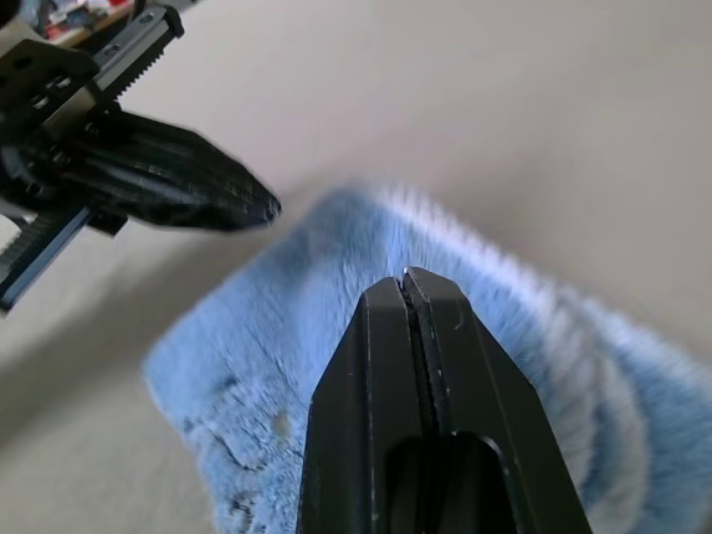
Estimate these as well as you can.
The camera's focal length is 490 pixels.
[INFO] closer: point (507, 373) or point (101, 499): point (507, 373)
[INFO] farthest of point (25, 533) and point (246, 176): point (25, 533)
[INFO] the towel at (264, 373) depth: 5.8 in
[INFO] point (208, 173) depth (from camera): 5.8 in
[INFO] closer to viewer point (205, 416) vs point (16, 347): point (205, 416)
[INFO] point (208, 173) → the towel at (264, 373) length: 2.5 in
